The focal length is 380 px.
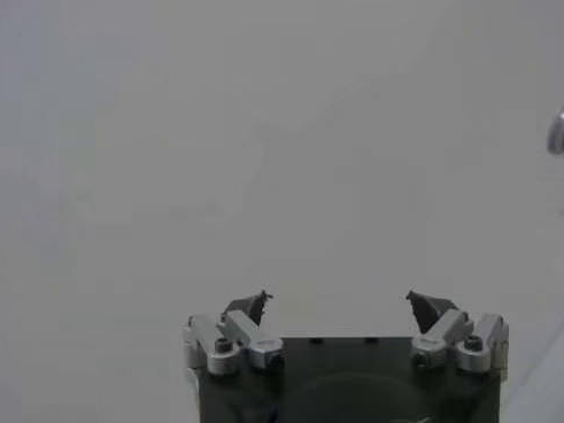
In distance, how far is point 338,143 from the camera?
21.68 inches

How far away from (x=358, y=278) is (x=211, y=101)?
0.352 metres

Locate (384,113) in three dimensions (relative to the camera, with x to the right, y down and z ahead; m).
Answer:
(0.146, -0.140, 0.527)

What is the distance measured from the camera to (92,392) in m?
0.716

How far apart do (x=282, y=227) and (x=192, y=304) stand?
0.205m

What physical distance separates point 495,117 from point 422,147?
10.4cm

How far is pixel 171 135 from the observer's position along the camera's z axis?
617 millimetres

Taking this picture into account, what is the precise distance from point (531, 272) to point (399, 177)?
23.3cm

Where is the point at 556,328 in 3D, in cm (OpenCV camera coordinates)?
(41.0, 17.5, 52.4)

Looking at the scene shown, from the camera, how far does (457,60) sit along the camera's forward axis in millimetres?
491

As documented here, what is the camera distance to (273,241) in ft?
1.950

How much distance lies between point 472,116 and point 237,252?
1.319 ft

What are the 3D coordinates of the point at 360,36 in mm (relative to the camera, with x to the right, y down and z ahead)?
(111, -247, 524)

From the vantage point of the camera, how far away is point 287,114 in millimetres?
567

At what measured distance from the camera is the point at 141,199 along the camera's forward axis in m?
0.641

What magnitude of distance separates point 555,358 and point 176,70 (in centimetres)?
70.5

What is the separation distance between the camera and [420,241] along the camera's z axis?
0.532 m

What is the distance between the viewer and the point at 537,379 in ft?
1.694
